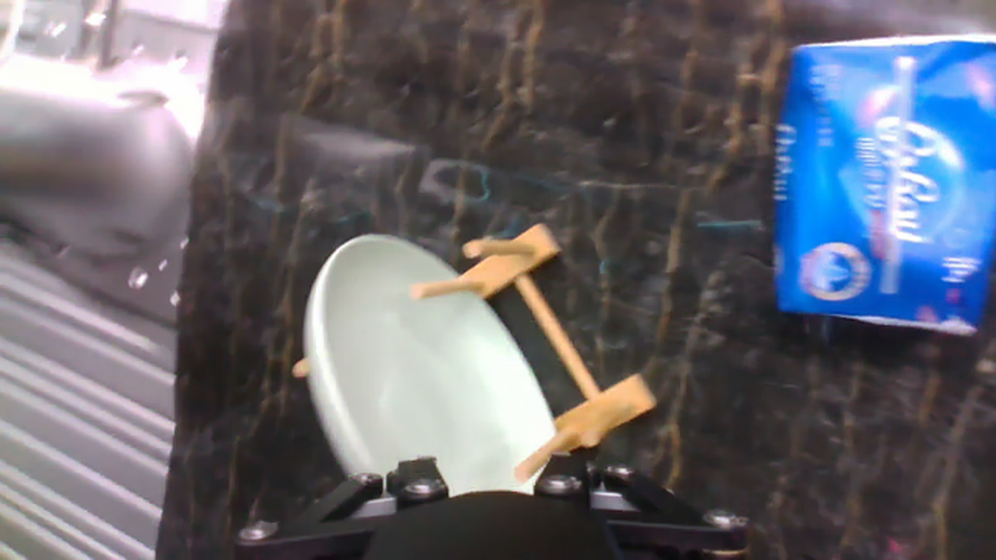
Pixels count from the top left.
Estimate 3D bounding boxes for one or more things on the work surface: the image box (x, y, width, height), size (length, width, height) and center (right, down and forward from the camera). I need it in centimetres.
1. wooden plate stand: [411, 224, 244, 258], [14.0, 9.6, 6.4], [1.8, 4.4, 43.6] cm

